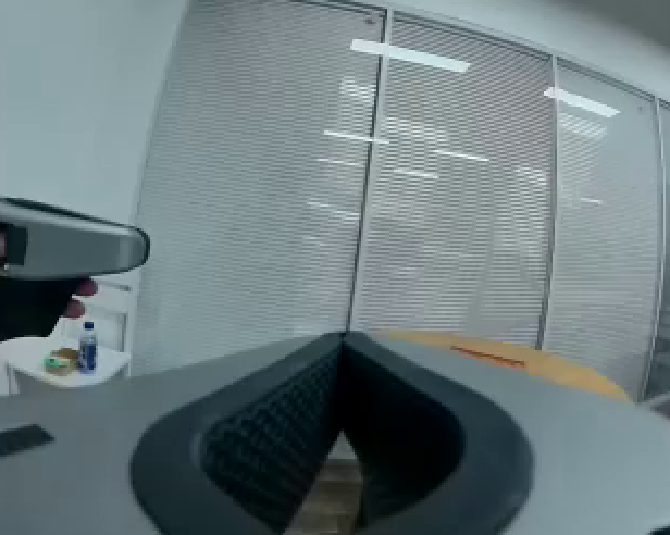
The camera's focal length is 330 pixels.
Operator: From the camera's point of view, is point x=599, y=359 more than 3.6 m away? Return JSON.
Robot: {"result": false}
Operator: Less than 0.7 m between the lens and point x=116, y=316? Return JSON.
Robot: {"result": false}
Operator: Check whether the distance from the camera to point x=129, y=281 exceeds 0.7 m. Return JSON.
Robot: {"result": true}
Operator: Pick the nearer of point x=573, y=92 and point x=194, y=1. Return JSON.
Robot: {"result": "point x=194, y=1"}
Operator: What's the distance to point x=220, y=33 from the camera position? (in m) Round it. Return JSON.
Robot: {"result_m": 1.4}
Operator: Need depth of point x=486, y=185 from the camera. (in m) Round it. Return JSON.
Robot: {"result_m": 1.6}
